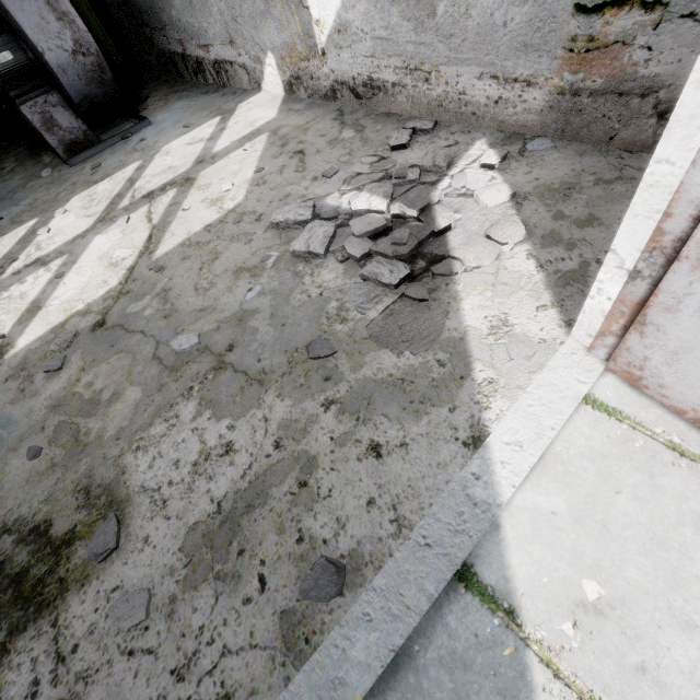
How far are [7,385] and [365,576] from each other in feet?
9.27

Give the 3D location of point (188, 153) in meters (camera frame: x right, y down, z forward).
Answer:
(-2.03, -2.47, 4.39)

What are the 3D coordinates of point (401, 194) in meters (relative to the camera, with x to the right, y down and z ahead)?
(0.42, -1.27, 2.85)

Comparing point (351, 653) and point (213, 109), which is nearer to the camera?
point (351, 653)

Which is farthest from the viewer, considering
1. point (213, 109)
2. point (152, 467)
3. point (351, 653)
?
point (213, 109)

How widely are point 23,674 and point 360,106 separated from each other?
5161mm

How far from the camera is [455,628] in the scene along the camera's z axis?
1.30m

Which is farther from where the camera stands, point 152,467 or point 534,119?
point 534,119

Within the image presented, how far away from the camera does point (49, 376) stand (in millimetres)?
2455

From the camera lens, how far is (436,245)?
7.85 ft

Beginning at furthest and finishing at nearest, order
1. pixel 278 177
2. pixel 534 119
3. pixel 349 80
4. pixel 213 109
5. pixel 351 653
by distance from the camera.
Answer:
pixel 213 109
pixel 349 80
pixel 278 177
pixel 534 119
pixel 351 653

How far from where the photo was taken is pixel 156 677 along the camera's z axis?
4.32 feet

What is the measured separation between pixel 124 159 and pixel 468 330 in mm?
5324

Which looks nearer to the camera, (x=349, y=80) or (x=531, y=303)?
(x=531, y=303)

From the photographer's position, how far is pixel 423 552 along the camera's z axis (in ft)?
4.50

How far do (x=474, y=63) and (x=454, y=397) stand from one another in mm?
2939

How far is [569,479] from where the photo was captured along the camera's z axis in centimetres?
150

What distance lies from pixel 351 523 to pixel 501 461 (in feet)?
2.28

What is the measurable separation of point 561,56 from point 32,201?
6.02m

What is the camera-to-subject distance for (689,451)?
57.9 inches

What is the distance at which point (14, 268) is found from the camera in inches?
140

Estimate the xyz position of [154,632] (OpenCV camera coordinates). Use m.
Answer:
(-0.78, 1.13, 1.40)

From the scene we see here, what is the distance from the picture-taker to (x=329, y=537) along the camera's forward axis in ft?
4.83
